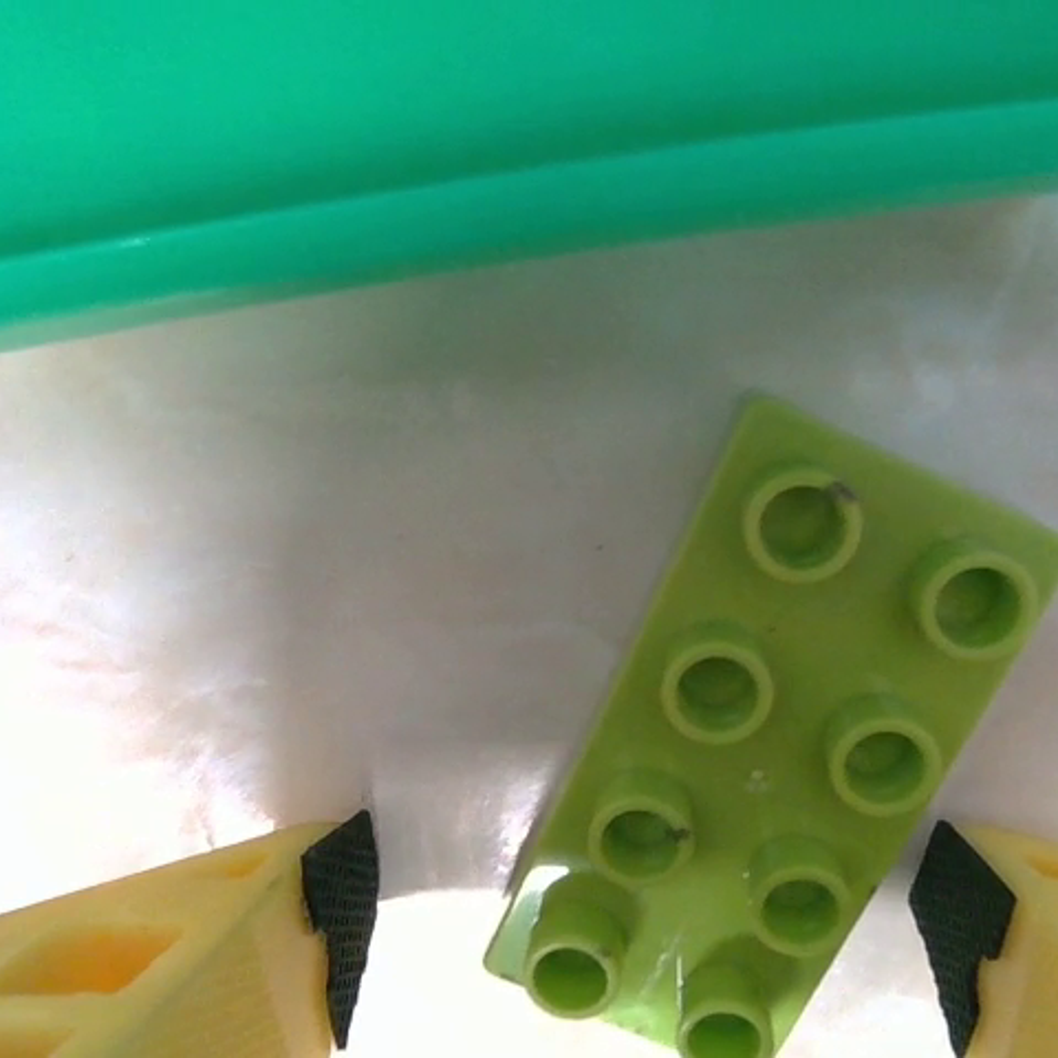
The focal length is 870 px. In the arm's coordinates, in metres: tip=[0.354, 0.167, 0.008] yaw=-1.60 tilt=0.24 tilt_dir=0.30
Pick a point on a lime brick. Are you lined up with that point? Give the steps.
Lime brick: at (787, 761)
Going straight down, the gripper lands at: (649, 866)
Gap right in the image ~ 0.015 m
Gap up in the image ~ 0.013 m
Image right, in the arm's axes = (cos(yaw), sin(yaw)) = (cos(-1.60), sin(-1.60)) = (-0.029, -1.000)
Image up, in the arm's axes = (-sin(yaw), cos(yaw)) = (1.000, -0.029)
Move = gap right * image right + gap up * image up = 0.015 * (-0.029, -1.000) + 0.013 * (1.000, -0.029) = (0.013, -0.015) m
Goal = tip + move = (0.354, 0.167) + (0.013, -0.015) = (0.367, 0.152) m
Length of the move = sqrt(0.013**2 + (-0.015)**2) = 0.01985 m
Lined up (within 0.02 m)? 0.01985 < 0.02, so yes
